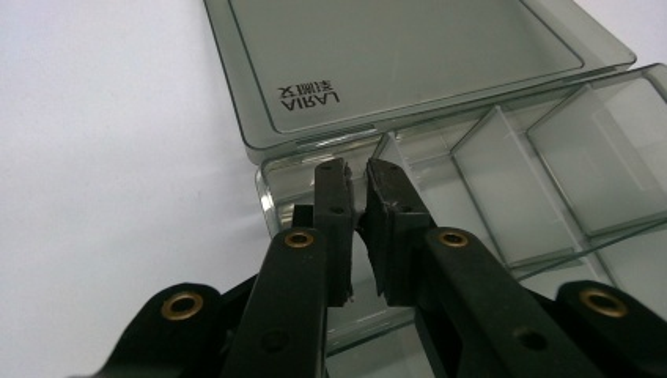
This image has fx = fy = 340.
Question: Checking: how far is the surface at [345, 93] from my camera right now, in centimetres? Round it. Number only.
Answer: 16

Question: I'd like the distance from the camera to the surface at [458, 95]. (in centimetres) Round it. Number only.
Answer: 17

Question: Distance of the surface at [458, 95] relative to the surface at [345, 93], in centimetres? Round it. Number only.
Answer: 6

